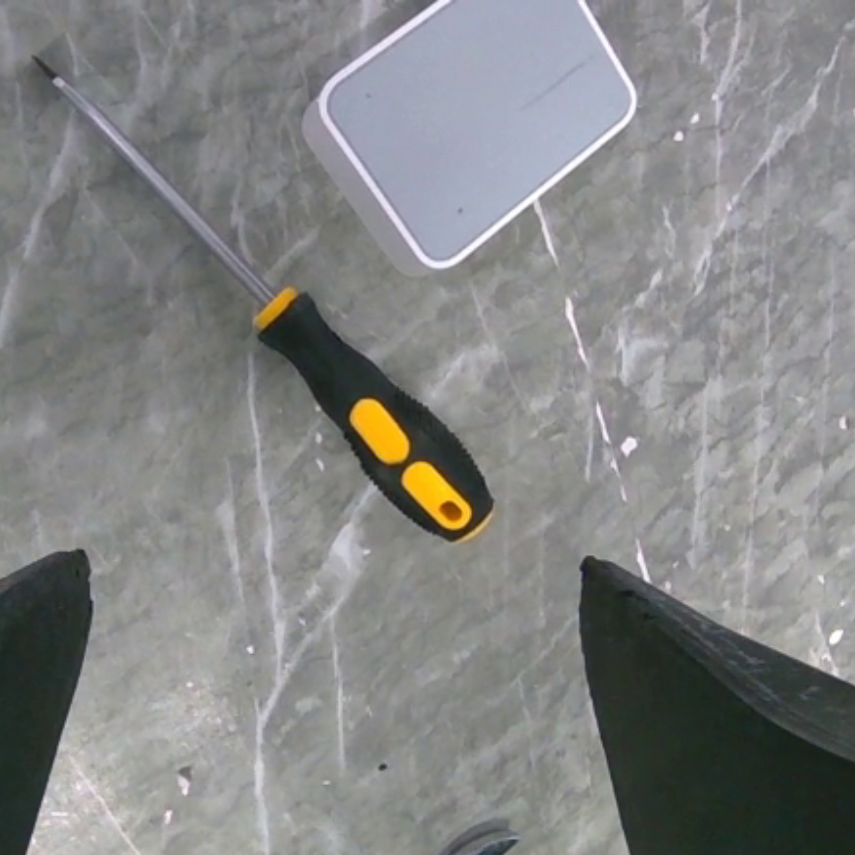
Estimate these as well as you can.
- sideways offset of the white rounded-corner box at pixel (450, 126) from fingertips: 1.3 inches right
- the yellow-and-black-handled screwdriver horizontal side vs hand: Right
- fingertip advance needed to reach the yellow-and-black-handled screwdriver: 3.8 inches
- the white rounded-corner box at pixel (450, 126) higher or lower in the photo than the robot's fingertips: Higher
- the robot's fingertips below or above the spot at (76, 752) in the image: Above
